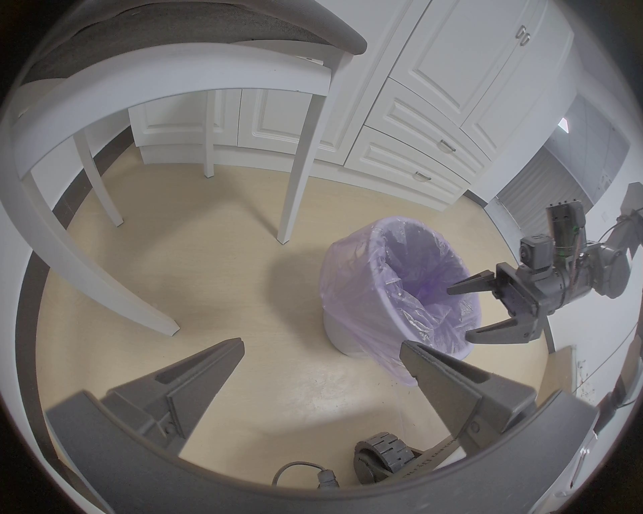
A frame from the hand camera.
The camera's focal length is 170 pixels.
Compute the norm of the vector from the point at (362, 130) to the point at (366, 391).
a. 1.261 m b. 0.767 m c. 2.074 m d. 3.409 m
b
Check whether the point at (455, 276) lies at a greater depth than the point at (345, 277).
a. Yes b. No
a
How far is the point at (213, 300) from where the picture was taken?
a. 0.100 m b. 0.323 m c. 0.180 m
b
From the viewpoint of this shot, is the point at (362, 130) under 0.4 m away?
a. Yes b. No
b
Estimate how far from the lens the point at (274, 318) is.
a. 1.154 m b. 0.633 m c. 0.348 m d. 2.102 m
c
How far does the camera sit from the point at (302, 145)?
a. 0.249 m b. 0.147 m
a
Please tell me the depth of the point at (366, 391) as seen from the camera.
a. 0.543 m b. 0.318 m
b
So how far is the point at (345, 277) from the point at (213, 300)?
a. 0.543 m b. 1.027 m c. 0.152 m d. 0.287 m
d
